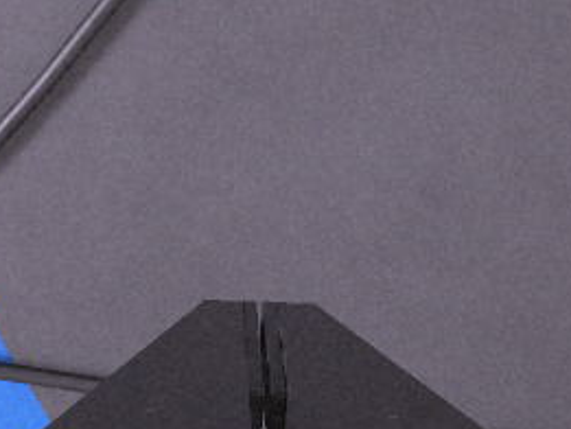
### what is distance of the surface at (204,285) to the camera
26.3cm

### camera to the surface at (289,287) distance pls
26.5cm

### Taking depth into account, what's the distance between the surface at (289,287) and the surface at (204,285)?
2.5cm

### Please tell me the depth of the surface at (486,9) as seen from the camera.
23.5cm

### Give the depth of the surface at (263,204) relative to the camera.
25.3cm

